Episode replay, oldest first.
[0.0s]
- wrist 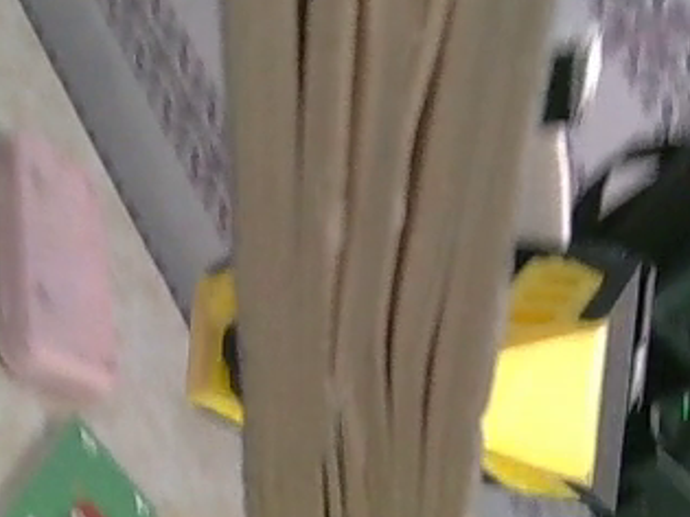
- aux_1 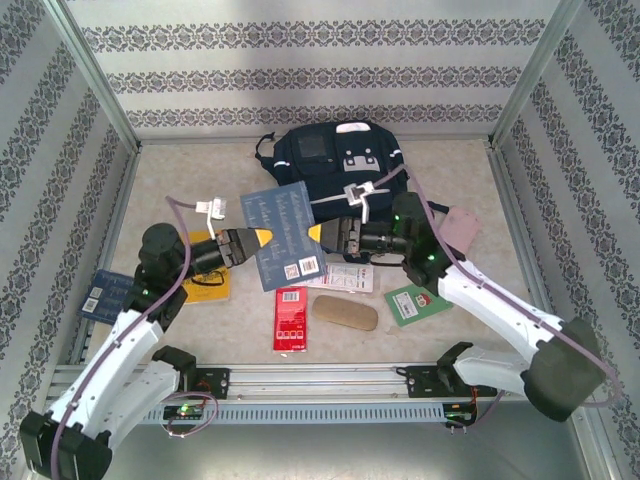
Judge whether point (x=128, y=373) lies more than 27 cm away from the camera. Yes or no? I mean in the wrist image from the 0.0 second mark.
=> yes
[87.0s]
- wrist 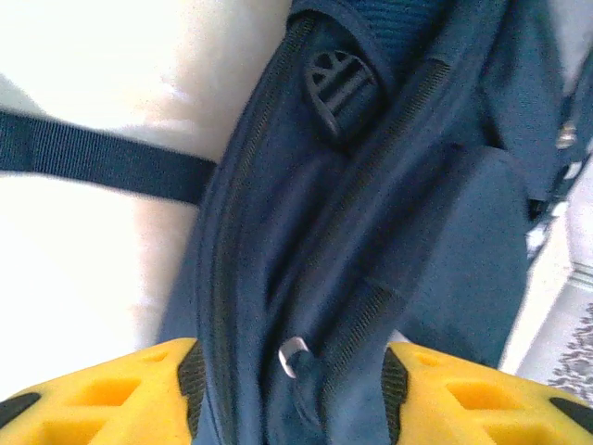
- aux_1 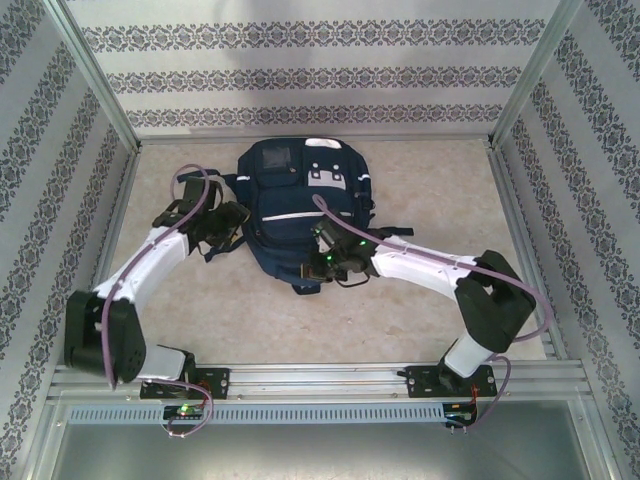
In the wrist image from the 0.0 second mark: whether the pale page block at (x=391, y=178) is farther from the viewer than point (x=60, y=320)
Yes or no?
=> no
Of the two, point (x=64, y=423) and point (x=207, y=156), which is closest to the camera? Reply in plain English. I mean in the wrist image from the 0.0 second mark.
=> point (x=64, y=423)
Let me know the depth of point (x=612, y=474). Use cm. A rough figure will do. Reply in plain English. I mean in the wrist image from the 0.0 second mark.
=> Its depth is about 19 cm.
